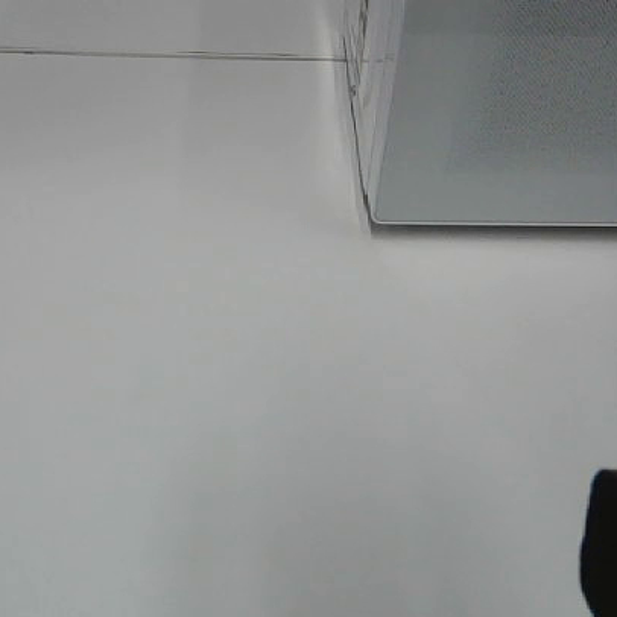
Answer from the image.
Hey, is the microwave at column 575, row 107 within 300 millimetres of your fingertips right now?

no

